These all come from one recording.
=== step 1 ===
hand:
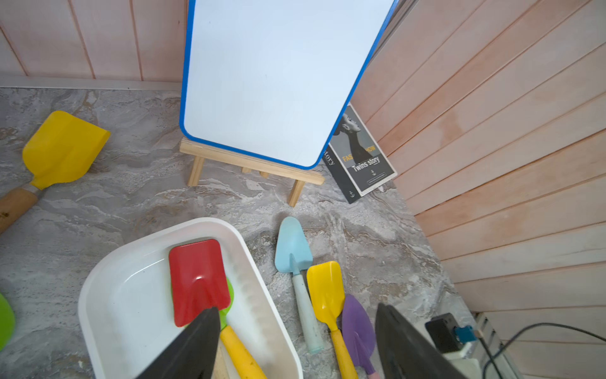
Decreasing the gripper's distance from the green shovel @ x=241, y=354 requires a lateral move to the left.
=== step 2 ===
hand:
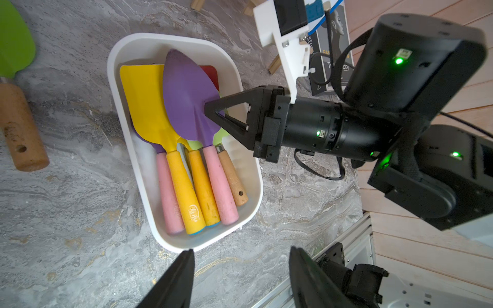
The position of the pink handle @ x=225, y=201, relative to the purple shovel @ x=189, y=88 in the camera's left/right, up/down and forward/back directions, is 37mm right, 130mm down and 37mm forward.
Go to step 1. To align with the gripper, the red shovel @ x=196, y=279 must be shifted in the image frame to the right.
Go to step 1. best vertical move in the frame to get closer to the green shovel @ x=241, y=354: down
